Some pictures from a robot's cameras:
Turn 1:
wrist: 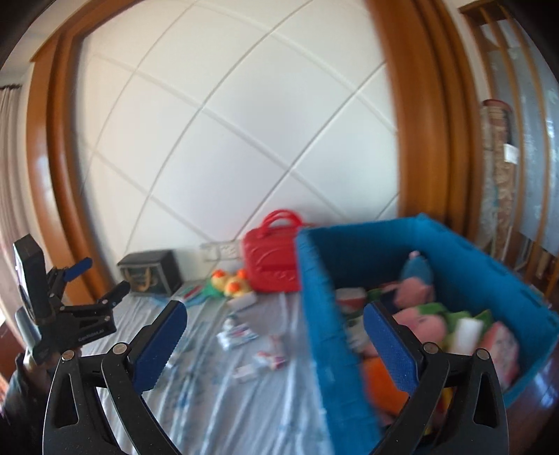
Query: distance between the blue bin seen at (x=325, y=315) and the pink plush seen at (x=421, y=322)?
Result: 16.9 centimeters
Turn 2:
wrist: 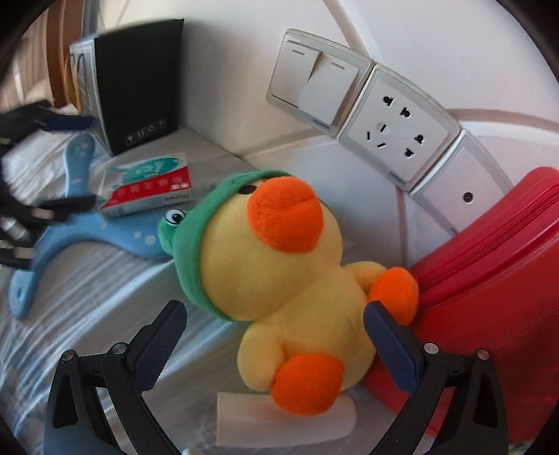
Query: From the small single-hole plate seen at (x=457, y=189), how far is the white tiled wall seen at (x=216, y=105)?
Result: 27.6 centimeters
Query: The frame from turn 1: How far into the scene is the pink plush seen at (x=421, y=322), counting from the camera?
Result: 26.7 centimeters
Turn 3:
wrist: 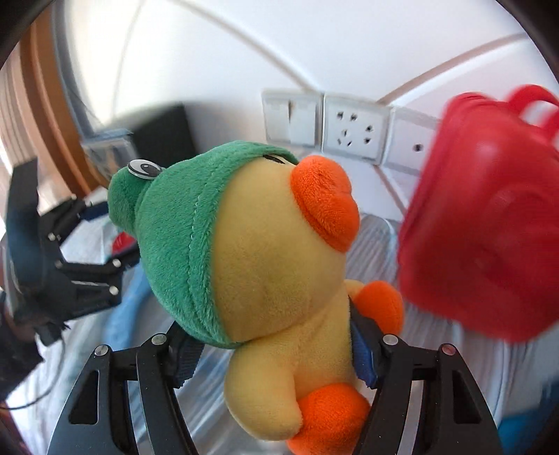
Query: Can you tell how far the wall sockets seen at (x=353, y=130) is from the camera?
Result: 22.2 centimeters
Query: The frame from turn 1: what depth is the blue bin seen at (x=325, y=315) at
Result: 27.1 centimeters
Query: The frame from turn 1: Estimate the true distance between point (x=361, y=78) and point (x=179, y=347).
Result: 117.8 centimeters
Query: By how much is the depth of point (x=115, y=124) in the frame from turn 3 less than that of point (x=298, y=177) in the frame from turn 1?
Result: 49.6 centimeters
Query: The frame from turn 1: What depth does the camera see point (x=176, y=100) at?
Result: 65.6 centimeters
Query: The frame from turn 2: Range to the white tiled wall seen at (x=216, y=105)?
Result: 22.6 centimeters
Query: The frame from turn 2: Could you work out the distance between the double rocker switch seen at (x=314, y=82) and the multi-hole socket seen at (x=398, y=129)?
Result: 8.1 centimeters
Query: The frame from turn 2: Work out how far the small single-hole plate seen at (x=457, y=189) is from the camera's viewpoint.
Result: 12.8 centimeters
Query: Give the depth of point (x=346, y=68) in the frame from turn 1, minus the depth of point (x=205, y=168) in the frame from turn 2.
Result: 36.8 centimeters
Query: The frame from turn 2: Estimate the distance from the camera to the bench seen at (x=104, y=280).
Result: 15.1 centimeters
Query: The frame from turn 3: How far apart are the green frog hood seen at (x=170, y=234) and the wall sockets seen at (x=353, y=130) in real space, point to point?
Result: 23.8 centimeters
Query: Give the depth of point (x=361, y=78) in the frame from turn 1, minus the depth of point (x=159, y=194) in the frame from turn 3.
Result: 55.3 centimeters
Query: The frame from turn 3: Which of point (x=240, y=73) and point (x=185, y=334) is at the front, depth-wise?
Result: point (x=185, y=334)
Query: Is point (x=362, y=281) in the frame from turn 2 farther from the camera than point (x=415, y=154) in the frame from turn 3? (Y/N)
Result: N
